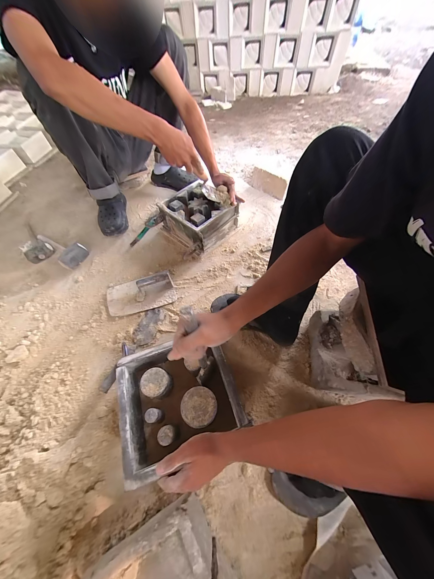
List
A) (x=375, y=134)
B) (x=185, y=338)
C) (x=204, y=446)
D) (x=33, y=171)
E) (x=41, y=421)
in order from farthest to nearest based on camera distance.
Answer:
(x=375, y=134)
(x=33, y=171)
(x=41, y=421)
(x=204, y=446)
(x=185, y=338)

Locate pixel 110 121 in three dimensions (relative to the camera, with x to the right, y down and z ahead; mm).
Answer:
(-248, -390, 473)

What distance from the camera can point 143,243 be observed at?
820 mm

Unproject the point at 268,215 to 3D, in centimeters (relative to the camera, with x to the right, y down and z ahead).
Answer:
(23.3, -34.0, 92.7)

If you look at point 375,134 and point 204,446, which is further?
point 375,134

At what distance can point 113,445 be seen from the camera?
0.486 meters

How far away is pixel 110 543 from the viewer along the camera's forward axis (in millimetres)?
393

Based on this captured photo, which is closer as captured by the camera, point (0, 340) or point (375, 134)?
point (0, 340)

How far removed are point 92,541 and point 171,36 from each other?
4.336 feet

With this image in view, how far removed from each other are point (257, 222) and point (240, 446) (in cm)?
81.5

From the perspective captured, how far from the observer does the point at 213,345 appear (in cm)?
31.1

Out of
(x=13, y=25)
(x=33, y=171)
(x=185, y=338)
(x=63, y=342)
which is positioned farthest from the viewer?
(x=33, y=171)

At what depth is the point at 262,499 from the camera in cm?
43.0

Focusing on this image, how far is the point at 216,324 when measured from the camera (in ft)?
1.038

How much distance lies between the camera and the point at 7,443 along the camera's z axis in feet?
1.564

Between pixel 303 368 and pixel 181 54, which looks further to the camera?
pixel 181 54

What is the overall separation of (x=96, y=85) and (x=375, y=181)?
1.871 feet

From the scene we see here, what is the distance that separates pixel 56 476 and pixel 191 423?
0.327 m

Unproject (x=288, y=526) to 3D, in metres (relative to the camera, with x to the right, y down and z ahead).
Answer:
(0.145, 0.477, 0.410)

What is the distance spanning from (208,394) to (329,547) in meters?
0.367

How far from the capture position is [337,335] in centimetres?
53.7

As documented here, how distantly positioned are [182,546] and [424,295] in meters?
0.632

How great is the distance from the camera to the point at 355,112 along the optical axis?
1.662 meters
